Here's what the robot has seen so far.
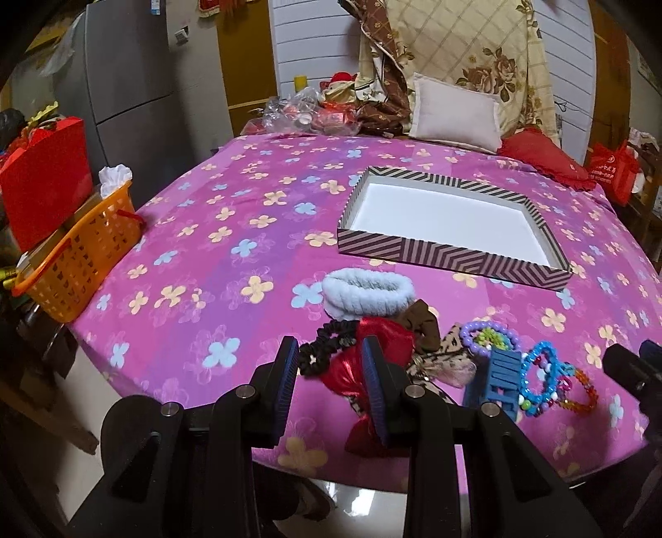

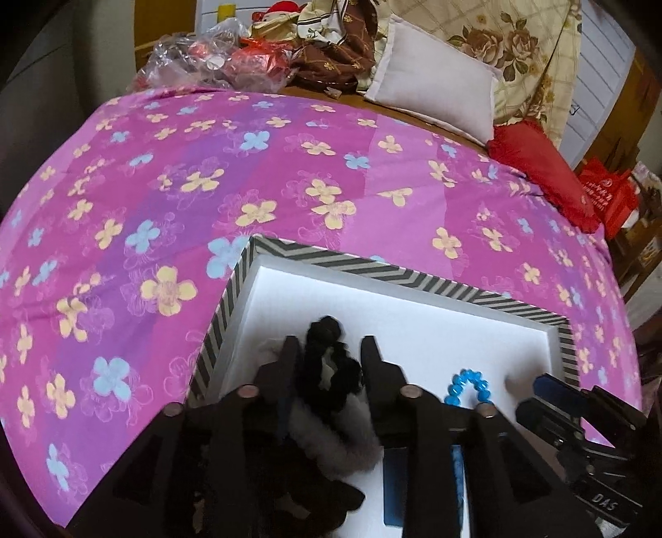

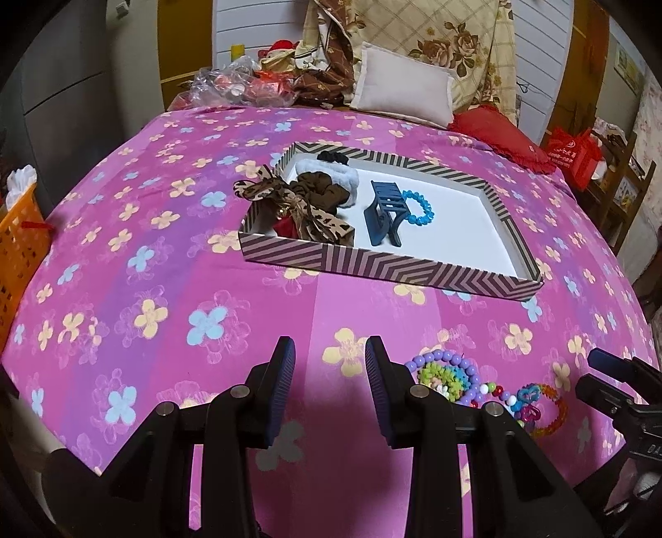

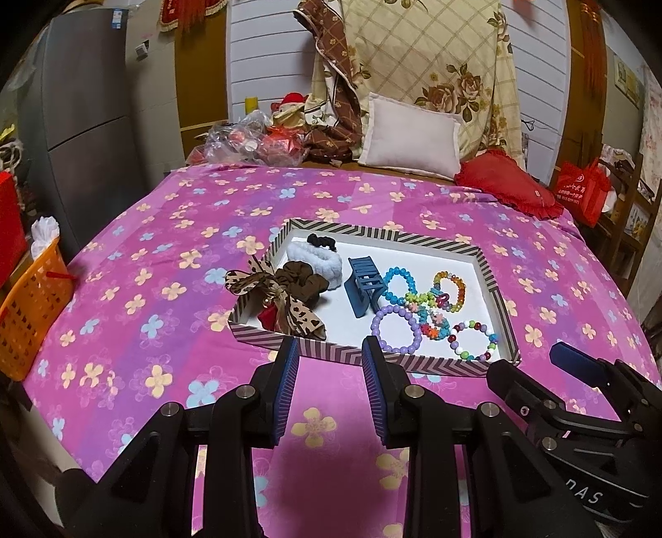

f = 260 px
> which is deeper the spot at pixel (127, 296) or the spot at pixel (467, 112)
spot at pixel (467, 112)
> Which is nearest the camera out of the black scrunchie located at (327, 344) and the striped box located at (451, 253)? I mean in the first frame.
black scrunchie
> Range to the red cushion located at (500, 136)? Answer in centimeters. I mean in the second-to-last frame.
62.3
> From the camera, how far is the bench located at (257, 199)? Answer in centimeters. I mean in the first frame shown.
45.0
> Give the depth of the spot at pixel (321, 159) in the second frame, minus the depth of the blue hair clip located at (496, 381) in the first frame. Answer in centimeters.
15.1
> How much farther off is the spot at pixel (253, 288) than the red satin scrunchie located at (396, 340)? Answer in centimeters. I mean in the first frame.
12.8
